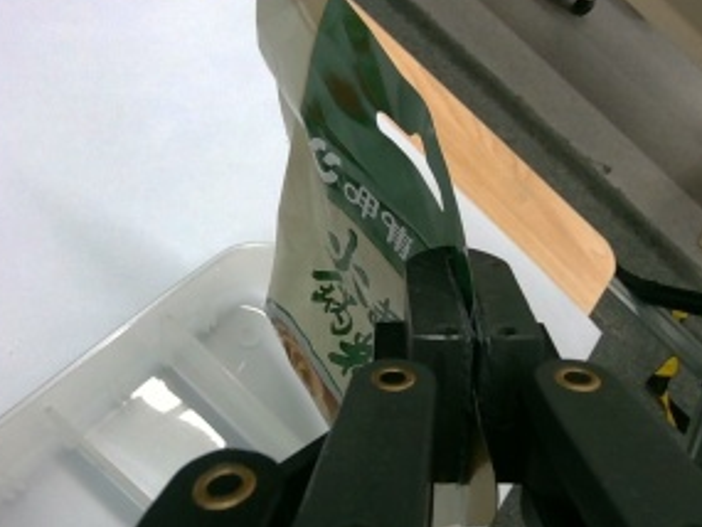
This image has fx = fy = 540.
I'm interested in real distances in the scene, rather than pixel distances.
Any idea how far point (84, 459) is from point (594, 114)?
1515 mm
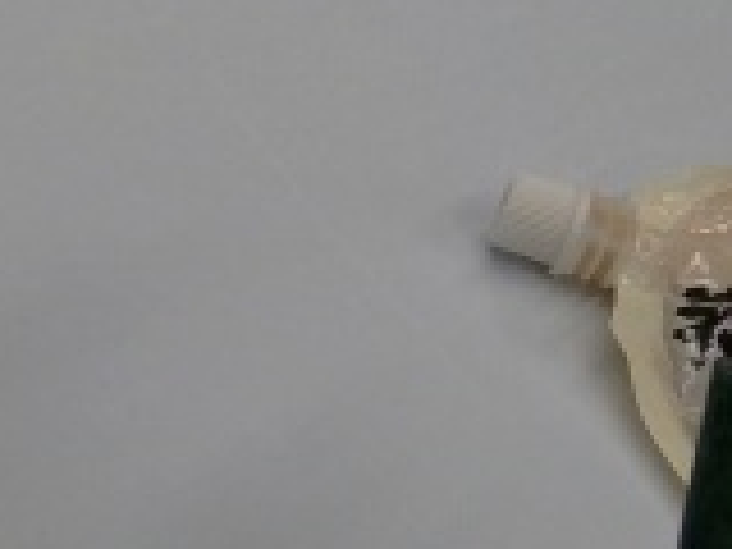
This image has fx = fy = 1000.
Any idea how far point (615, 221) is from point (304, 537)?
99 mm
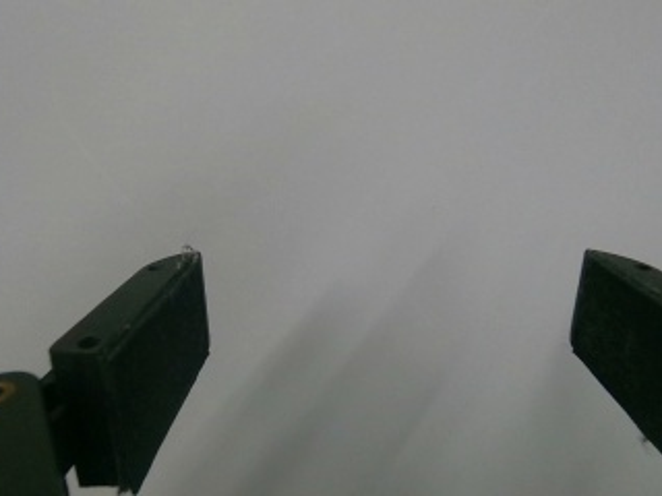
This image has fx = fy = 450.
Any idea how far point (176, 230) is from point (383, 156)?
81 mm
